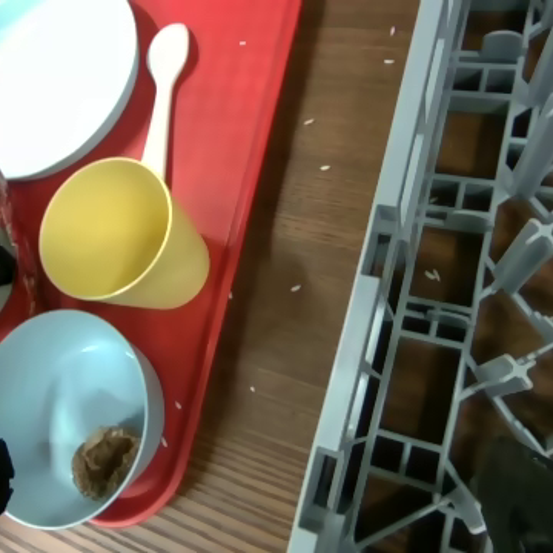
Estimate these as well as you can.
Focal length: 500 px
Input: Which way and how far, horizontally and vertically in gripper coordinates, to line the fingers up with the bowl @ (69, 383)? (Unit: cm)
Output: 11.3 left, 12.7 down
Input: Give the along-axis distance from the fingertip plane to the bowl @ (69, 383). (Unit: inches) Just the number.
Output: 7.6
